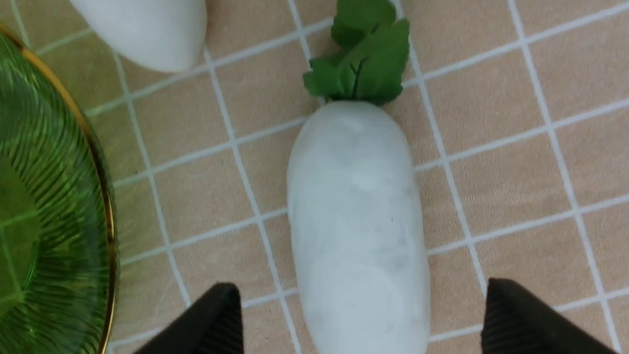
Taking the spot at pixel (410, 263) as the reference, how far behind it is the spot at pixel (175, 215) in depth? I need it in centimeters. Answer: 6.5 centimeters.
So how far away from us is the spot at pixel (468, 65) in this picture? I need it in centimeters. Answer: 23.3 centimeters.
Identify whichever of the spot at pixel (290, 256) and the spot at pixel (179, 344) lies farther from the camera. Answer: The spot at pixel (290, 256).
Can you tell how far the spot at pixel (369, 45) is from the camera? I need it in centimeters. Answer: 20.9 centimeters.
